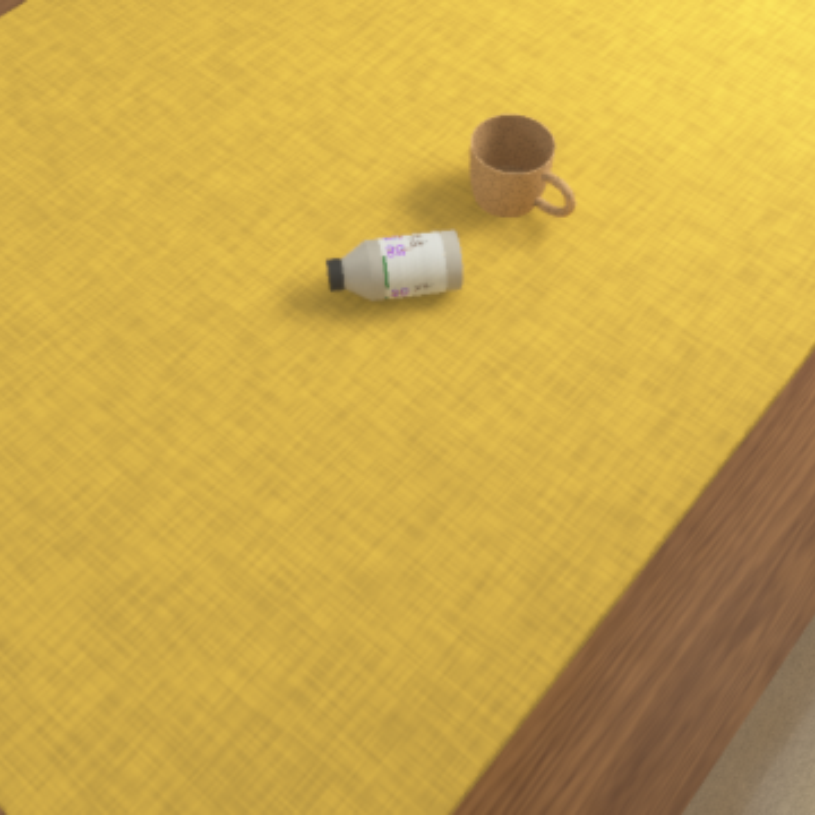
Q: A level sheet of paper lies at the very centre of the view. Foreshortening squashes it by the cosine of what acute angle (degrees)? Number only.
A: 33
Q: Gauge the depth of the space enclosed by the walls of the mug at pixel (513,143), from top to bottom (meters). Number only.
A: 0.06
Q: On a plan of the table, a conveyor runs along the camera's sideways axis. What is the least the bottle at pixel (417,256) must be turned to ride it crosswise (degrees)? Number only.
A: 79
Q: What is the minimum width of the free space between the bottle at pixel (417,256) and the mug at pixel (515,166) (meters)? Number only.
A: 0.06
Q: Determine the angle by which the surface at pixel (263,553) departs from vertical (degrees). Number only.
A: 90
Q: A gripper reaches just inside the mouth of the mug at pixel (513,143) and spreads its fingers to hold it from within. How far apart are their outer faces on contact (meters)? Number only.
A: 0.08
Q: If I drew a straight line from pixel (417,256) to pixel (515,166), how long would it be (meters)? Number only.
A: 0.20
